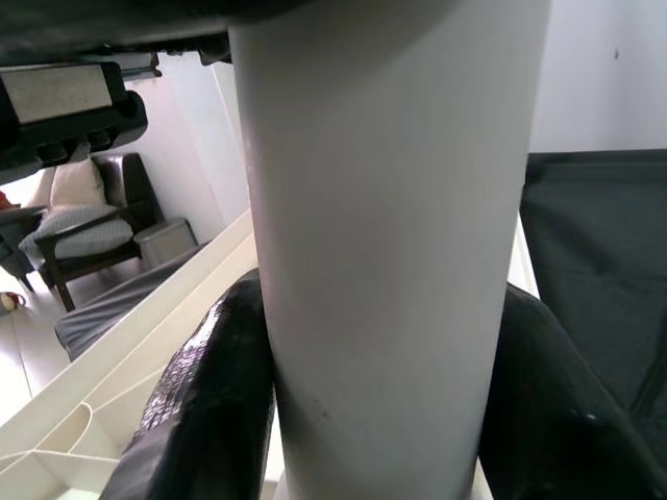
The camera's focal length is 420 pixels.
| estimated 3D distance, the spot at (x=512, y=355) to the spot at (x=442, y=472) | 2.1 cm. |
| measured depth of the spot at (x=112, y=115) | 11.3 cm. |
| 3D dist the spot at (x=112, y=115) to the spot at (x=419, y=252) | 9.8 cm. |
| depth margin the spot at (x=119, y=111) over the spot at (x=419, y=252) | 6.1 cm. |
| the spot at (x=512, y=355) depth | 6.3 cm. |
